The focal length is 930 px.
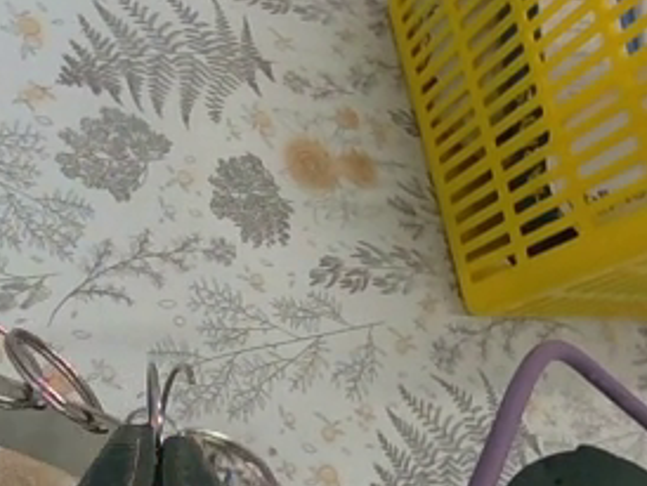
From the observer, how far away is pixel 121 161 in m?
0.516

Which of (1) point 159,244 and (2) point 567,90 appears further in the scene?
(2) point 567,90

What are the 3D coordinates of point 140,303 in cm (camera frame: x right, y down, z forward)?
(-9.7, 3.2, 48.4)

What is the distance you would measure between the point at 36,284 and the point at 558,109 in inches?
12.18

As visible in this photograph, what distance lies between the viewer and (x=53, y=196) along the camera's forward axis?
1.571ft

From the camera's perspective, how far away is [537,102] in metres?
0.577

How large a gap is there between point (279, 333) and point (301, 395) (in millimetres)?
37

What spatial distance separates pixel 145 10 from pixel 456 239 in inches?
9.76

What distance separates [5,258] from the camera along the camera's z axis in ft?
1.466

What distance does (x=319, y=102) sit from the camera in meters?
0.636

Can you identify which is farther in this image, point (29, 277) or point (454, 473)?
point (454, 473)

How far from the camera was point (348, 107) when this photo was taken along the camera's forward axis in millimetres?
650

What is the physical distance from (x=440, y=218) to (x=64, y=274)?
0.944 feet

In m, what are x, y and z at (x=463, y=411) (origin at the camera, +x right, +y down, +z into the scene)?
(0.087, 0.107, 0.595)

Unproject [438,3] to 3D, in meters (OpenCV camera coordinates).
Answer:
(0.074, -0.158, 0.660)

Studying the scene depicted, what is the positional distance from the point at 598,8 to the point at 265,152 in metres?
0.198

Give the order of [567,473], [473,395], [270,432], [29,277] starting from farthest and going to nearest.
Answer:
[473,395] > [270,432] > [29,277] > [567,473]

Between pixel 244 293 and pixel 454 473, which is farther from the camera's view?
pixel 454 473

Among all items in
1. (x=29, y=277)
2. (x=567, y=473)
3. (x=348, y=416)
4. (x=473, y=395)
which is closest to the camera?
(x=567, y=473)

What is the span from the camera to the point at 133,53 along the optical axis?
1.820 ft

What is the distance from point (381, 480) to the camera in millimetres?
533

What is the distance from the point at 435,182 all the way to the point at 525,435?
17.8cm

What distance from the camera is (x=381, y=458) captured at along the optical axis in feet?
1.769
